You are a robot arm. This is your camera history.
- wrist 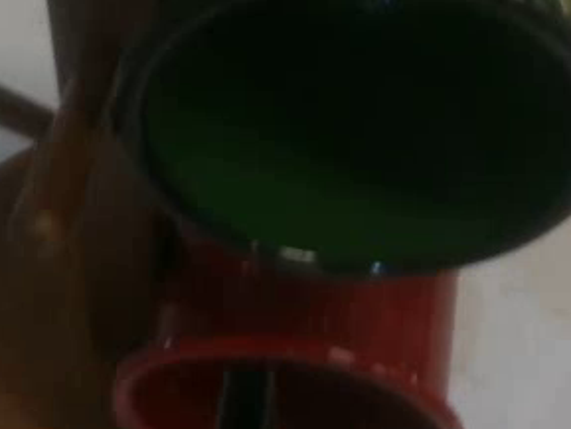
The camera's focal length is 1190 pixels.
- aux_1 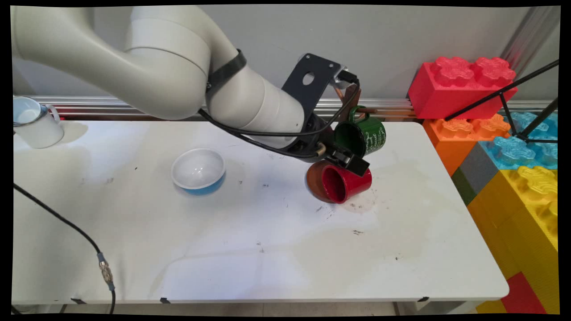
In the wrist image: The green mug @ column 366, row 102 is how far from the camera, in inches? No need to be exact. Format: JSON {"estimate_in": 10}
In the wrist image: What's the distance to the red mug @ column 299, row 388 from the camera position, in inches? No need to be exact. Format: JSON {"estimate_in": 15}
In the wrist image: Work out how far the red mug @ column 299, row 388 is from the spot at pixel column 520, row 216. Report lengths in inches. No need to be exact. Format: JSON {"estimate_in": 6}
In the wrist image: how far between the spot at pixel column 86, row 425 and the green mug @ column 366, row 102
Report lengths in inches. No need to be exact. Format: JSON {"estimate_in": 8}
